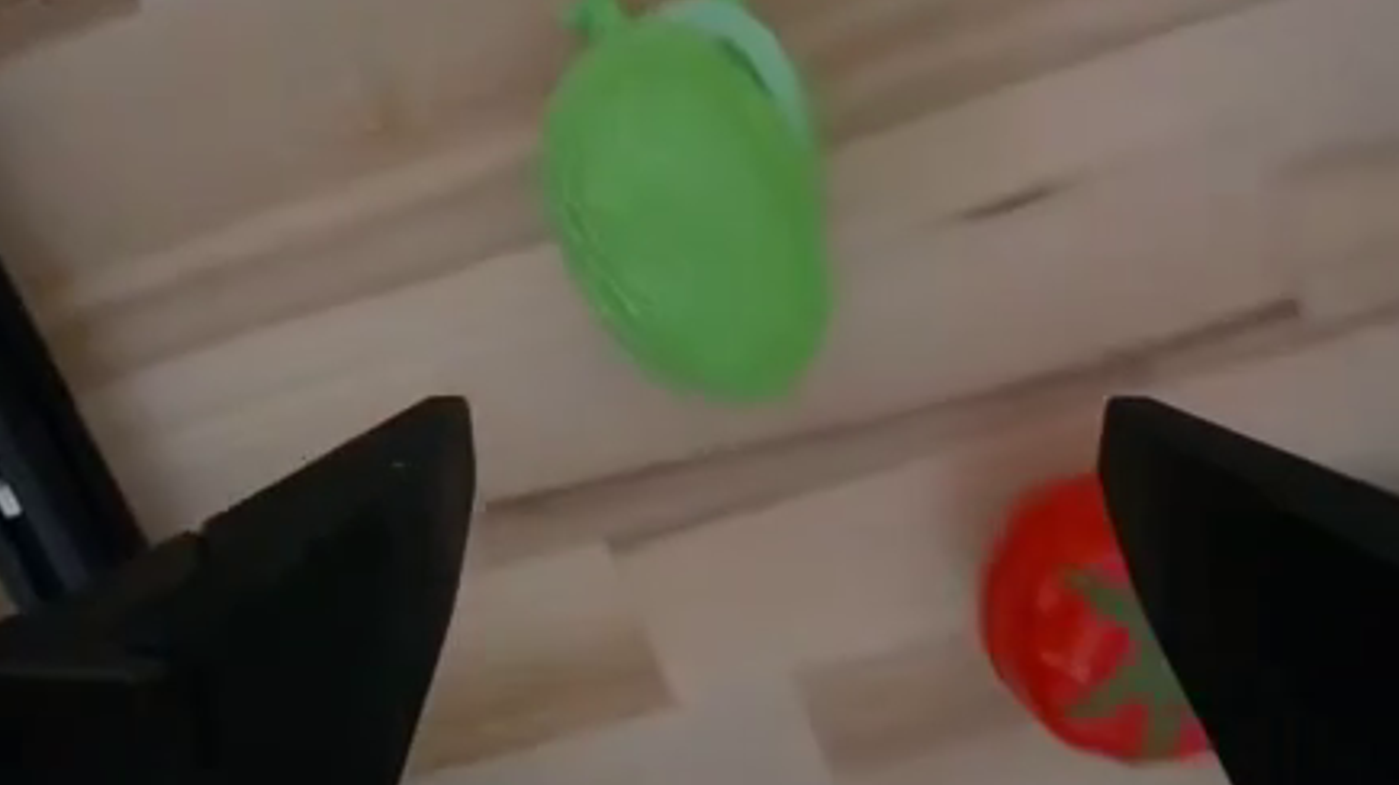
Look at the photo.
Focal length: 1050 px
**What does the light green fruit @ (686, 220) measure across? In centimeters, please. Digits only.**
4.9

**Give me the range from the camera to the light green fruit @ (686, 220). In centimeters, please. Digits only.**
17.7

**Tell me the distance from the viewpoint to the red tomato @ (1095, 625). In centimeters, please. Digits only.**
18.5

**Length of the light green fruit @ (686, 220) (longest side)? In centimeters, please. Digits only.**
7.0

